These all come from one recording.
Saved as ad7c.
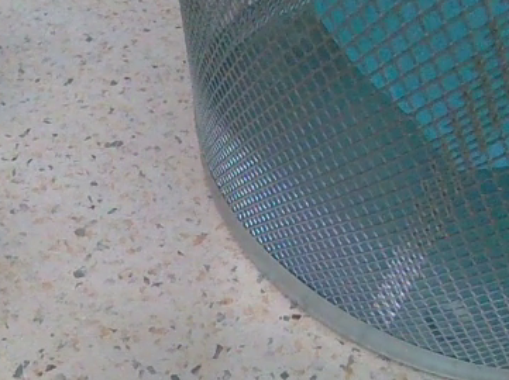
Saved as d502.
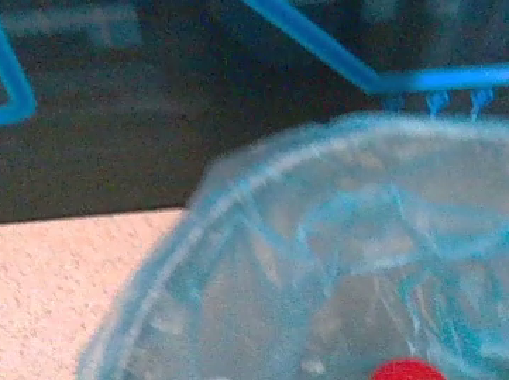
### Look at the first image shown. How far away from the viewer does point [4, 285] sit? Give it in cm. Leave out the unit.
18.1

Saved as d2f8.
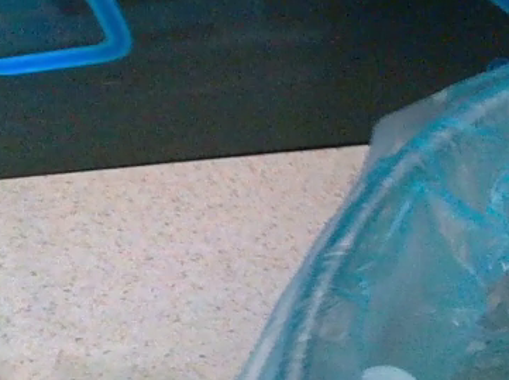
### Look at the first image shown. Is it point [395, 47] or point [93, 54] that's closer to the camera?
point [395, 47]

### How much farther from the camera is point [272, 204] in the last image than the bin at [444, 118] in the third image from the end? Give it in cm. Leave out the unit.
38.8

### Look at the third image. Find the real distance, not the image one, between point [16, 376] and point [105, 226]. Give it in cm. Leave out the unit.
15.0

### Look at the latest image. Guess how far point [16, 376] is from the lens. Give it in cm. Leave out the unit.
45.2

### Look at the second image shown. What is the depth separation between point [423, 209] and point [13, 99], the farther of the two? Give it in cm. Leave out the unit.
17.2

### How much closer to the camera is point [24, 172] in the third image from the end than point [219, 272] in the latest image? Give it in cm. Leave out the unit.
25.3

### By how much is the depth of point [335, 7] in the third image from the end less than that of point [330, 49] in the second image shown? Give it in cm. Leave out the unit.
30.0

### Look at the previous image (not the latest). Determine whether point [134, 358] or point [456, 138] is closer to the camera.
point [134, 358]

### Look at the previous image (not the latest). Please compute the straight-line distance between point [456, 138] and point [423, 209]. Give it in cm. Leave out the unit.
3.1

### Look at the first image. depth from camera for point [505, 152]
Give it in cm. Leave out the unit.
9.9

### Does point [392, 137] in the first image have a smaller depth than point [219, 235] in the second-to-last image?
Yes.

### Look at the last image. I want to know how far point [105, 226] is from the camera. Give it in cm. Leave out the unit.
50.7

